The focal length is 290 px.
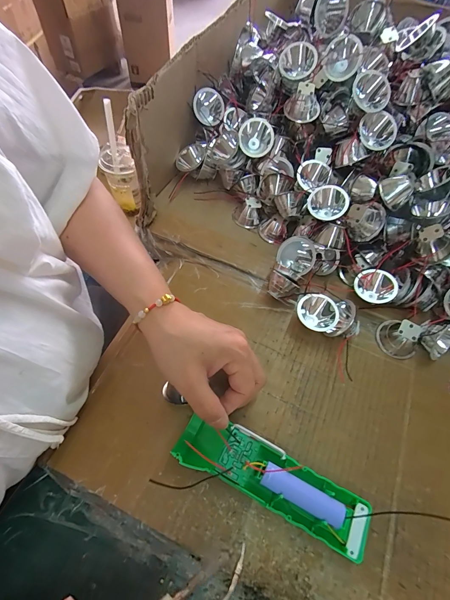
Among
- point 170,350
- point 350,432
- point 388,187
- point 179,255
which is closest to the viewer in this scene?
point 170,350

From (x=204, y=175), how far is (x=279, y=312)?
0.717 ft

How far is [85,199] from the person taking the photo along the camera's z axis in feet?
0.85

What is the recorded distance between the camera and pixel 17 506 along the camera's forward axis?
23.3cm

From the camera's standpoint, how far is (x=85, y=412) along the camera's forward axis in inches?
10.79

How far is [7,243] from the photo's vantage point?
0.16m

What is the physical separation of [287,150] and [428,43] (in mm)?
170

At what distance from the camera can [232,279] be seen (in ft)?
1.16

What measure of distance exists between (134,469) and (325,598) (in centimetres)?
17.1

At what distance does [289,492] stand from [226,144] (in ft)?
1.23

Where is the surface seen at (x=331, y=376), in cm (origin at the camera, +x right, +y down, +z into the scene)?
(10.8, 7.8, 29.7)

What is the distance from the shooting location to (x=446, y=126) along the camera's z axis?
317 millimetres

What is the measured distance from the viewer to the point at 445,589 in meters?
0.20

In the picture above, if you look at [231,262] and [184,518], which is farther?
[231,262]

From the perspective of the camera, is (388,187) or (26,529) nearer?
(26,529)

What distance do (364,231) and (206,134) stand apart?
0.806 feet

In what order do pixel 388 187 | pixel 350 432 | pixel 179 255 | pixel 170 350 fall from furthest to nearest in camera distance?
pixel 179 255
pixel 388 187
pixel 350 432
pixel 170 350

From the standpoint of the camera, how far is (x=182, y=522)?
0.23 metres

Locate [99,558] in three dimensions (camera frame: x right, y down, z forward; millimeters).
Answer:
(-96, 199, 218)

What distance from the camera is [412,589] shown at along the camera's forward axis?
0.675 feet

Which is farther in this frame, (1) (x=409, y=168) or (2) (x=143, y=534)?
(1) (x=409, y=168)

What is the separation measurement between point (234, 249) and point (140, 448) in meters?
0.24

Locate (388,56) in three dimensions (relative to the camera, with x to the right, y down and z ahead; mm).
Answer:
(183, -272, 340)
